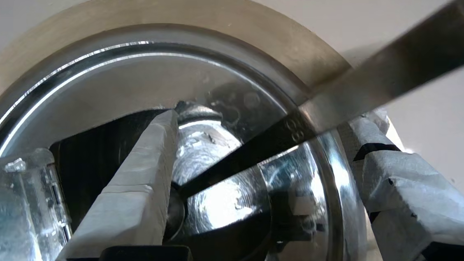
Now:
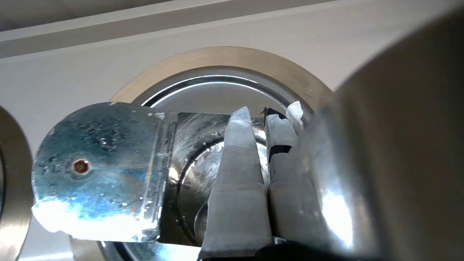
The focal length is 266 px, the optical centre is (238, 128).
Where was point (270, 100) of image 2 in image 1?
[221, 66]
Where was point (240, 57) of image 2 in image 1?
out of view
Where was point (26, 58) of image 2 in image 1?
out of view
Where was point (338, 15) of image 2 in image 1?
out of view
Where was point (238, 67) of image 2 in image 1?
[155, 16]
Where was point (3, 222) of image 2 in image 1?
out of view
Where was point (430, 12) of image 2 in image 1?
out of view
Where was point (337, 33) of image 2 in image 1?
out of view
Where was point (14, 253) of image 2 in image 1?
out of view
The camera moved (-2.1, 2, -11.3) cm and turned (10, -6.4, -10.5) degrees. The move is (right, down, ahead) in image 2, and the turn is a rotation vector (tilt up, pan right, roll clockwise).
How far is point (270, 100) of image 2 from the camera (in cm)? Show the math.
Same point in image 1: (221, 66)
Lens distortion: small
With the camera's turn undone = (221, 66) rotated by (-10, 6.4, 10.5) degrees = (258, 114)
Parallax in y = 114 - 100 = 14 px
Pixels from centre = 114 - 128 = -14 px
Depth = (focal length · move down - pixels from centre · move ahead) / parallax = (266 · 2 - (-14) · (-11.3)) / 14 = (532 - 158.2) / 14 = 373.8 / 14 = 26.7 cm
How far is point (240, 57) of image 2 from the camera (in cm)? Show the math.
Same point in image 1: out of view, so can't triangulate
Depth by eye ≈ 29.2 cm
